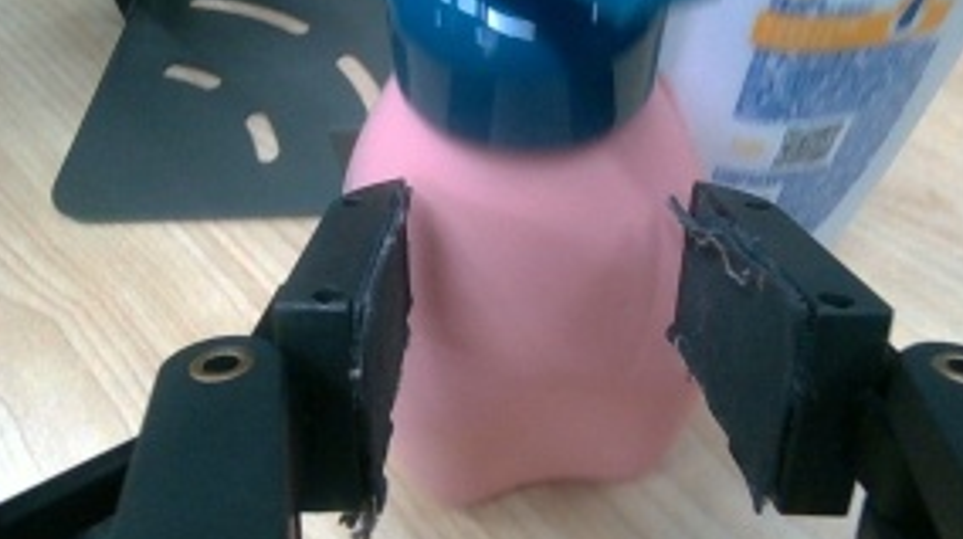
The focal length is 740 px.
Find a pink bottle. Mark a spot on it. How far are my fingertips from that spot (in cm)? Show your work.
Where the fingertips would meet: pixel (531, 252), depth ≈ 11.2 cm
Pink bottle: pixel (527, 127), depth ≈ 8.5 cm
Ahead = object depth - fingertip depth = 8.5 - 11.2 = -2.7 cm
Right of the fingertips ≈ -0.3 cm
Down from the fingertips ≈ -1.6 cm
Straight-line distance = √(ahead² + right² + down²) = √((-2.7)² + (-0.3)² + (-1.6)²) = 3.2 cm
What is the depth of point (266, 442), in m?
0.06
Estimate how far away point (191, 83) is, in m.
0.27
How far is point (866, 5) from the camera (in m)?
0.12
